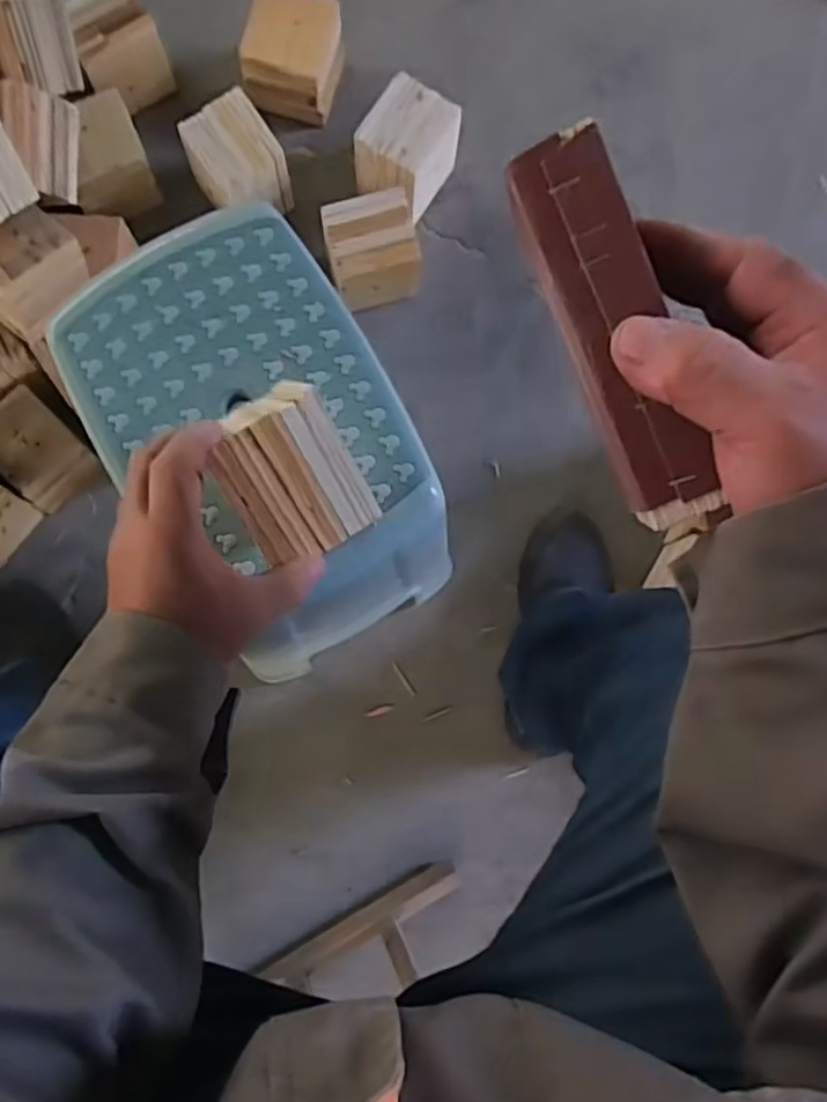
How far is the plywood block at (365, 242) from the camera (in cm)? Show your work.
Opposite edges: (360, 195), (387, 304)
Actual size ≈ 12.9 cm
Size in pixels = √((387 − 360)² + (304 − 195)²) = 112 px
Focal length ≈ 720 px
Distance from the camera = focal length × actual size / size in pixels = 720 × 12.9 / 112 = 82.9 cm
